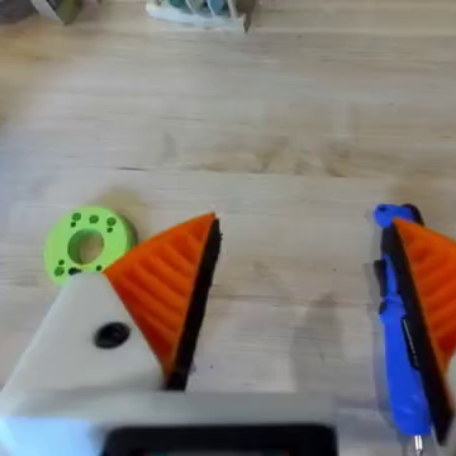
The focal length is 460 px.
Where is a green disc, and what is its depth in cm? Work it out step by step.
Pixel: (88, 241)
Edge pixels: (46, 270), (121, 214)
Span in pixels = sqrt((121 - 46)**2 + (270 - 214)**2) = 94 px
Actual span ~ 9.2 cm
Depth = focal length * actual span / span in pixels = 460 * 9.2 / 94 = 45.0 cm
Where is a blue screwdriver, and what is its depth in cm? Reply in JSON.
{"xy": [397, 331], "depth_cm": 39.9}
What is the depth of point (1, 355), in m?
0.458
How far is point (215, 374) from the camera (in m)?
0.436
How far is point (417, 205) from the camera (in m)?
0.474
